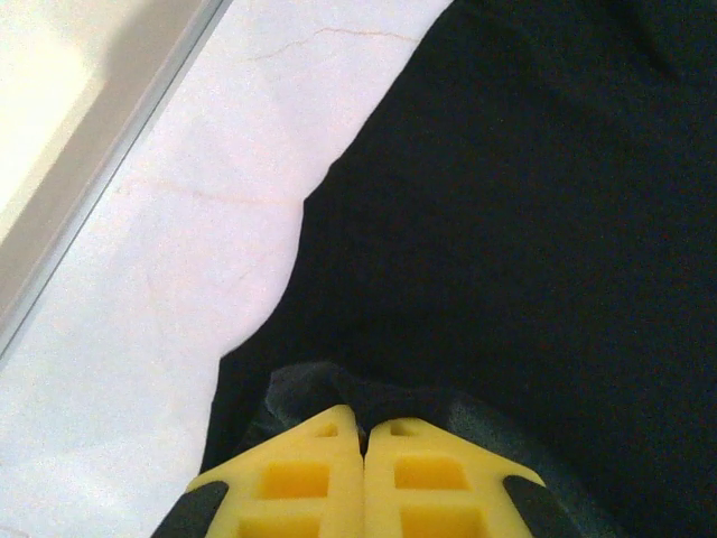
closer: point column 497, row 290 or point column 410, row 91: Point column 497, row 290
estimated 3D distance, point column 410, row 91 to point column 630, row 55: 15.9 cm
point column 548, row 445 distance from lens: 26.0 cm
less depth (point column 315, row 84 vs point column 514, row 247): Point column 514, row 247
